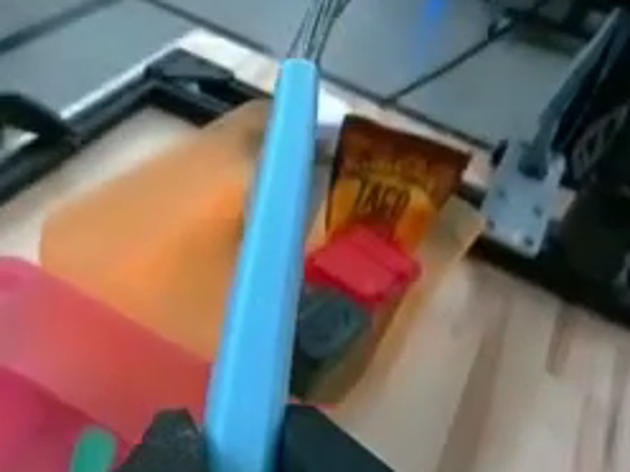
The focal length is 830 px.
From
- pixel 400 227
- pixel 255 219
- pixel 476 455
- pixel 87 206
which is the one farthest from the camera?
pixel 400 227

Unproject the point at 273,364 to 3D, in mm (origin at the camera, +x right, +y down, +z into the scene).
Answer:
(-6, 16, 103)

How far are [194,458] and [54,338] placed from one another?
1.105 ft

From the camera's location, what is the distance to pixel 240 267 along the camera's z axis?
0.11 metres

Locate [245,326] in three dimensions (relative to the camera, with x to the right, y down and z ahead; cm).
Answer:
(-0.9, 1.2, 10.6)

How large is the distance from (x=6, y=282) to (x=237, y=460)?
33.1 cm

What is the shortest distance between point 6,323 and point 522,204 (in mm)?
446

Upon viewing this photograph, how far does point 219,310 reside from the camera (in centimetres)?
51.5

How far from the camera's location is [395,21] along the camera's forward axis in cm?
362.1

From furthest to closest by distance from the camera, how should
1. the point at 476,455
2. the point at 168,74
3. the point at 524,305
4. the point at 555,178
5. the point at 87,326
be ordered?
the point at 555,178 → the point at 168,74 → the point at 524,305 → the point at 476,455 → the point at 87,326

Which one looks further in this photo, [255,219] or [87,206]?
[87,206]

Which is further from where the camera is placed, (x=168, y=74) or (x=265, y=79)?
(x=265, y=79)

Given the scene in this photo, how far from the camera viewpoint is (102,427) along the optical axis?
0.41 m

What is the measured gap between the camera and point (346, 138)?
0.52 metres

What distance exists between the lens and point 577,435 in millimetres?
538

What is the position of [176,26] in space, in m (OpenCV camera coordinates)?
(-0.529, -0.785, 3.113)

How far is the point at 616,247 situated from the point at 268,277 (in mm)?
574

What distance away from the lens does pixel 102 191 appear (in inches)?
18.77

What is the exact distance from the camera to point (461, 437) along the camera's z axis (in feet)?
1.64

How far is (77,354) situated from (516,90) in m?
3.21

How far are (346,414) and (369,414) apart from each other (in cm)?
1.5

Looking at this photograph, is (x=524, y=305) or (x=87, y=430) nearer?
(x=87, y=430)

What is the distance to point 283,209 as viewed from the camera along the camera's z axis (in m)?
0.12
